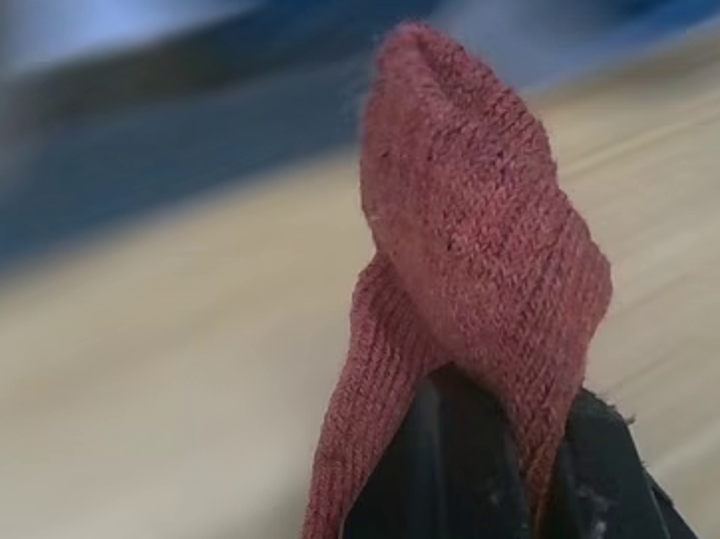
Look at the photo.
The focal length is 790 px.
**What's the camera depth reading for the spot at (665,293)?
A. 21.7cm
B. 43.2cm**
A

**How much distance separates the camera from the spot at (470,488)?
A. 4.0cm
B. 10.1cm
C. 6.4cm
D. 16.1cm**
C

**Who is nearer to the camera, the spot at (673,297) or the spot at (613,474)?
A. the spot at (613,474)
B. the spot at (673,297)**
A

